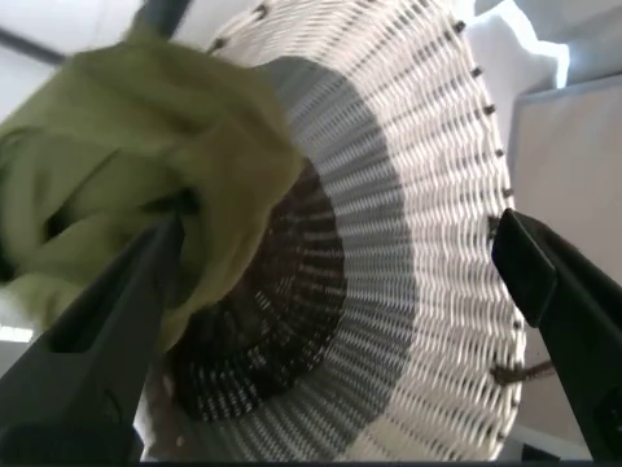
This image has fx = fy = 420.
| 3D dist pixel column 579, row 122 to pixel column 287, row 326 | 812 mm |
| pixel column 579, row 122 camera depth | 939 mm |
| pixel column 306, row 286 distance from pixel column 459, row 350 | 273 mm |
